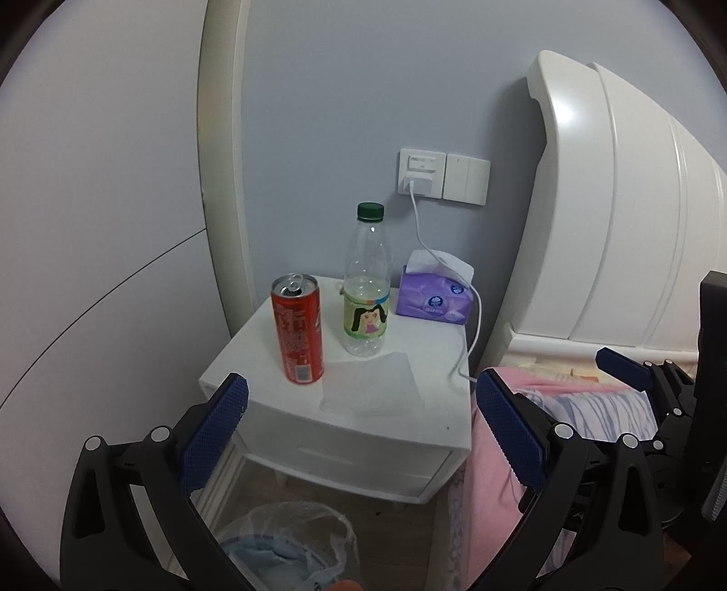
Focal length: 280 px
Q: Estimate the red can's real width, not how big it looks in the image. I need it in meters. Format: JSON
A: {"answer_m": 0.052}
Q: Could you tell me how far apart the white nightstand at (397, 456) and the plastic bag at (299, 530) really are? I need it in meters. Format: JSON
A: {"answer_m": 0.250}
